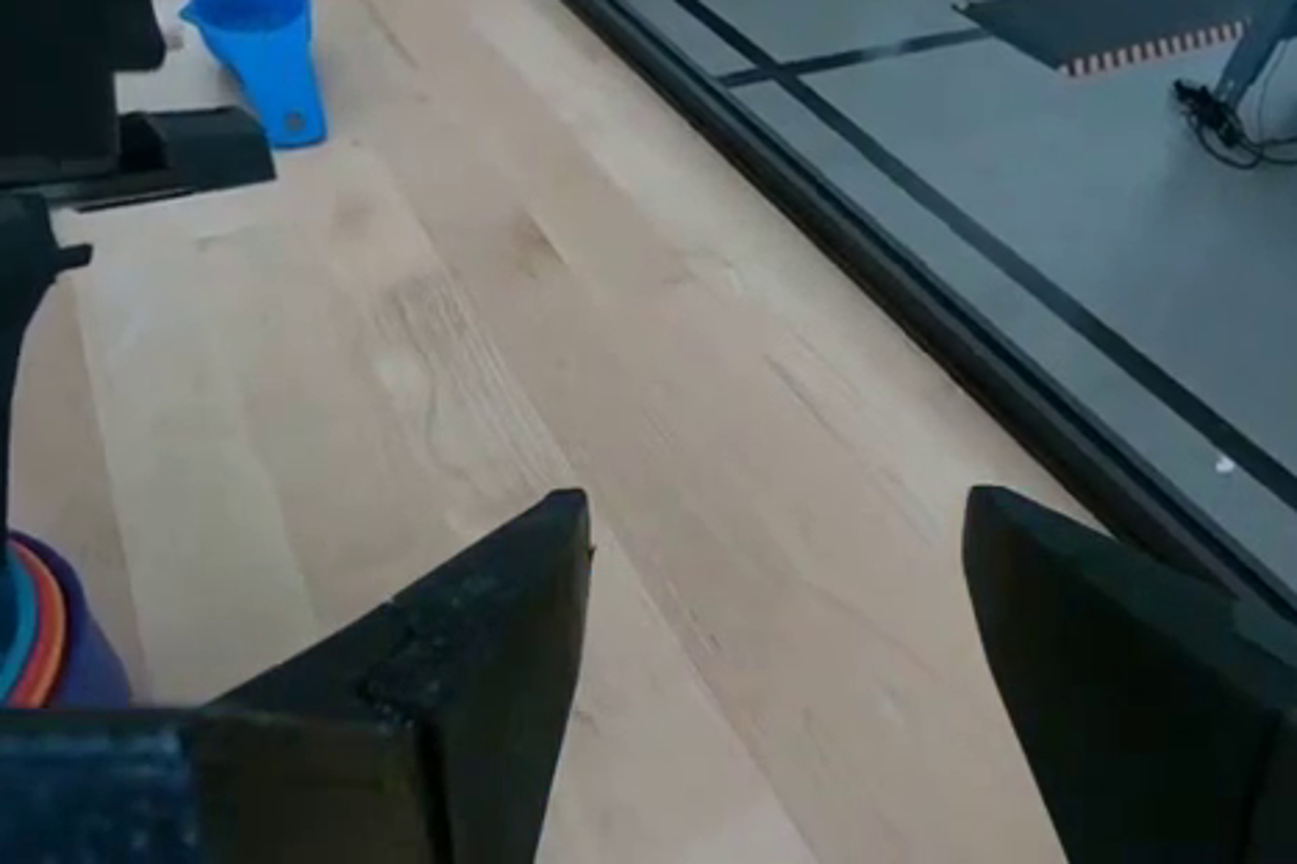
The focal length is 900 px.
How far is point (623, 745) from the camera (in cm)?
25.4
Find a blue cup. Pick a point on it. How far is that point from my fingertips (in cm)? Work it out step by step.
Where the fingertips would meet: at (774, 524), depth ≈ 10.9 cm
Blue cup: at (262, 45), depth ≈ 45.0 cm
Ahead = object depth − fingertip depth = 45.0 − 10.9 = 34.1 cm
Right of the fingertips ≈ -22.5 cm
Down from the fingertips ≈ -18.2 cm
Straight-line distance = √(ahead² + right² + down²) = √(34.1² + (-22.5)² + (-18.2)²) = 44.7 cm
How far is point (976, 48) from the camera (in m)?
2.59
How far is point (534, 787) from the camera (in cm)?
8.3
